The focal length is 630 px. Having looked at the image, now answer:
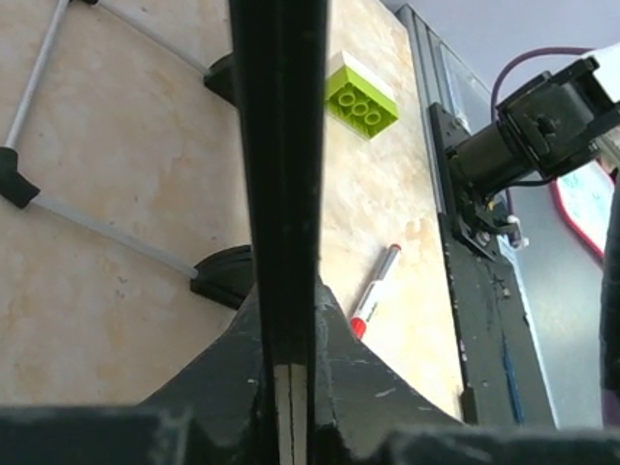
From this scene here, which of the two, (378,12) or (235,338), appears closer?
(235,338)

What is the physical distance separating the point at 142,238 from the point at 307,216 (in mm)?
235

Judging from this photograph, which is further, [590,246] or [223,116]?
[590,246]

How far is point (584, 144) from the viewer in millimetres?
540

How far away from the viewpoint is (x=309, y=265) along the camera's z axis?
70mm

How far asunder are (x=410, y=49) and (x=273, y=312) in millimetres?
730

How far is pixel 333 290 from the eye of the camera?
38.3 centimetres

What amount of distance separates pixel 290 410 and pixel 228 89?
331 millimetres

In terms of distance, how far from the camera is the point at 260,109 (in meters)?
0.056

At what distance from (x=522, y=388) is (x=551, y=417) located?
0.136ft

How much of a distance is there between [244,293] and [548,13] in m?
0.724

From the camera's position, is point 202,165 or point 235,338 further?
point 202,165

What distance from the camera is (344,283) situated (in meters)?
0.394

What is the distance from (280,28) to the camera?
51 millimetres

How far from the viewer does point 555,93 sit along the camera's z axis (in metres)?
0.543

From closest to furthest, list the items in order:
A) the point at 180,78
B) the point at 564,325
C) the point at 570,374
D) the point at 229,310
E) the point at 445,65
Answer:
1. the point at 229,310
2. the point at 180,78
3. the point at 570,374
4. the point at 564,325
5. the point at 445,65

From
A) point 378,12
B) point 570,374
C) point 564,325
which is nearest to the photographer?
point 570,374

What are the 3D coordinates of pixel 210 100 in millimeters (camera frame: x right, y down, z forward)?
(-62, -81, 384)

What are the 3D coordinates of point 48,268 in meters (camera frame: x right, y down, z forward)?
(-0.103, 0.014, 0.242)

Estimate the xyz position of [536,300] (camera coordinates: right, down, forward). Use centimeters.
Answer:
(22.8, 6.8, 63.7)

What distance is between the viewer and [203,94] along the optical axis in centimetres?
38.0

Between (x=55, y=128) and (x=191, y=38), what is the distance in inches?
5.96

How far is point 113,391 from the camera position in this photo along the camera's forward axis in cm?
23.8
